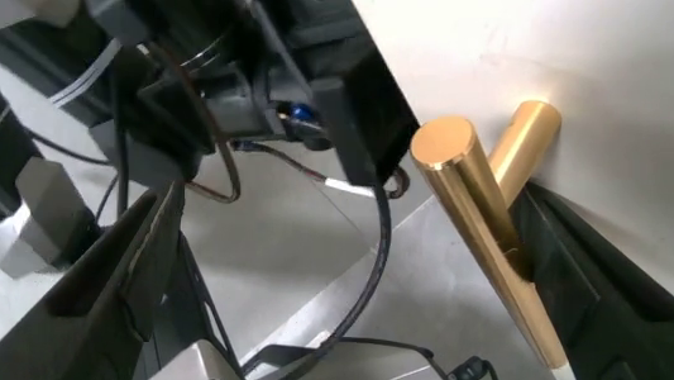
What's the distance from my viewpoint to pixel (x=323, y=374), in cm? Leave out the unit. 72.2
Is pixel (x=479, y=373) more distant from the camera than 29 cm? Yes
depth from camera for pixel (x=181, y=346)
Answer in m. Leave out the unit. 0.530
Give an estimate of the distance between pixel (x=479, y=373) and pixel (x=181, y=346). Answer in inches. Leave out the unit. 18.6
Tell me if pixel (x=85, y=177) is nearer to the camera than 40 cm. No
